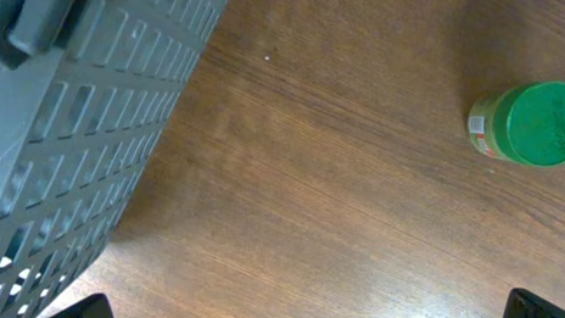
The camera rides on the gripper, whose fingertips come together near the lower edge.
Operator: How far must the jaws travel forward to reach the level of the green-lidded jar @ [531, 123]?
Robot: 22.0 centimeters.
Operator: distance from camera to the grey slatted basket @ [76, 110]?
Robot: 18.3 centimeters.
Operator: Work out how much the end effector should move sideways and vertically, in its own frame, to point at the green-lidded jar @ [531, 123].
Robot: Right 16.9 centimeters, down 2.6 centimeters.
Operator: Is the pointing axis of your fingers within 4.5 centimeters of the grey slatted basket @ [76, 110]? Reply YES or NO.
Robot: NO.
